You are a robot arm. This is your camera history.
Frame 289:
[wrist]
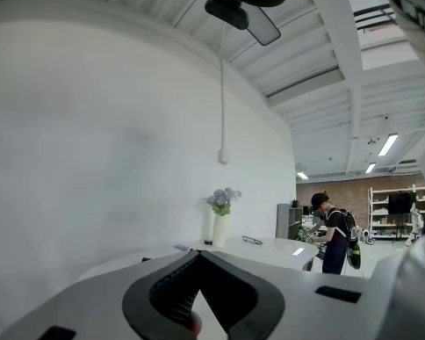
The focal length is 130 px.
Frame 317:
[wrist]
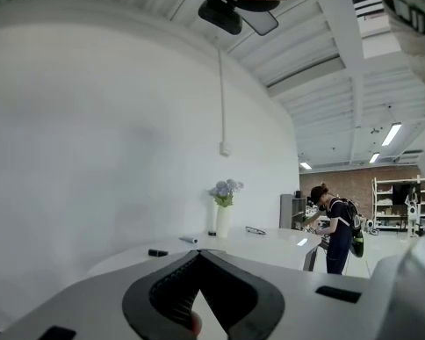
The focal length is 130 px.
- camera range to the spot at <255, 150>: 51 inches
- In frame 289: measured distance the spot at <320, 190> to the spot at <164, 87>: 243 inches
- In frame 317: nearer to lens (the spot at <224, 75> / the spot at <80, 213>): the spot at <80, 213>
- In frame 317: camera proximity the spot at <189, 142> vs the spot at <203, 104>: the spot at <189, 142>
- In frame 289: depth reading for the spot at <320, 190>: 180 inches
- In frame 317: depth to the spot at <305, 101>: 77 inches
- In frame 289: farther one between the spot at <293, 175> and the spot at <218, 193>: the spot at <293, 175>
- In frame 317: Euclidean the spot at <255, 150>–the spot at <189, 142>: 29 inches
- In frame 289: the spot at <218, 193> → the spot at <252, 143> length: 34 inches
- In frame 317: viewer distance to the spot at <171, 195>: 27 inches
